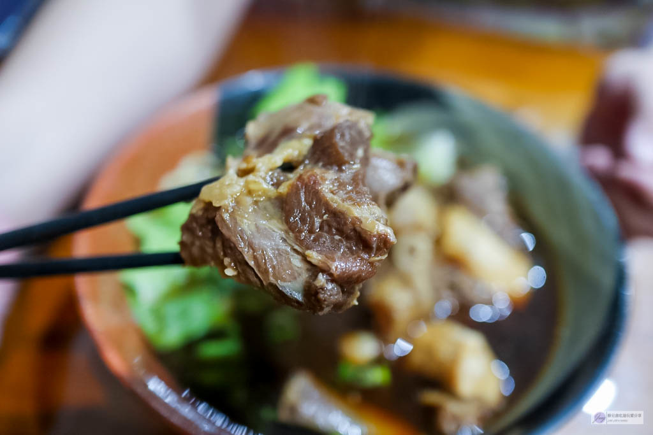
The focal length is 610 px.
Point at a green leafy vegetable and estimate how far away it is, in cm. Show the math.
Pixel: (176, 288)
Opposite edges: (145, 213), (204, 354)
Size in the image = √((204 - 145)² + (354 - 213)²) = 153 px
Physical size ≈ 5.8 cm
Depth = focal length · physical size / size in the image = 610 · 5.8 / 153 = 23.1 cm
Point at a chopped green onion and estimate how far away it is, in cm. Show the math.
Pixel: (364, 374)
Opposite edges: (337, 372), (391, 377)
Size in the image = √((391 - 337)² + (377 - 372)²) = 54 px
Physical size ≈ 2.0 cm
Depth = focal length · physical size / size in the image = 610 · 2.0 / 54 = 22.6 cm
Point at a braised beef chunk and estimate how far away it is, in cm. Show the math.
Pixel: (296, 209)
Opposite edges: (256, 286), (347, 107)
Size in the image = √((347 - 256)² + (286 - 107)²) = 201 px
Physical size ≈ 4.7 cm
Depth = focal length · physical size / size in the image = 610 · 4.7 / 201 = 14.3 cm
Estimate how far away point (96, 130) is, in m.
0.269
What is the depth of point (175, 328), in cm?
22.0
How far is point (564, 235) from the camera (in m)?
0.240
